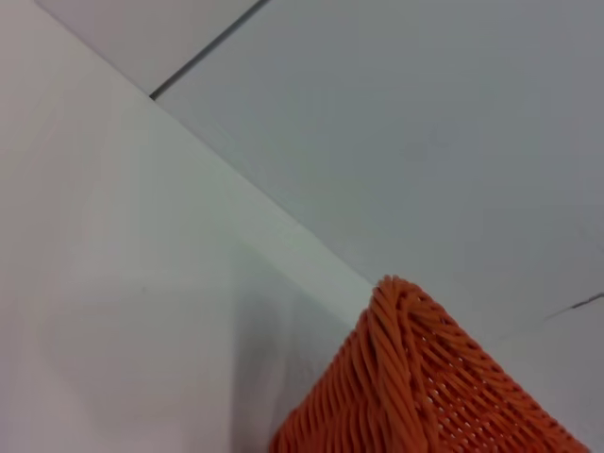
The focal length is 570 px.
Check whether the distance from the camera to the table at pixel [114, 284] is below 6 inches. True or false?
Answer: False
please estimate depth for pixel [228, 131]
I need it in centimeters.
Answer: 36.8 centimeters
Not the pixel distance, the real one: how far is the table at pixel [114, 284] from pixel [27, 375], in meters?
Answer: 0.061 meters
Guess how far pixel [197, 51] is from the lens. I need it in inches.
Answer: 12.8 inches
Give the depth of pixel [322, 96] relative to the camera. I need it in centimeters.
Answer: 35.0 centimeters
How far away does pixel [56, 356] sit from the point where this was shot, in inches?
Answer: 8.2 inches
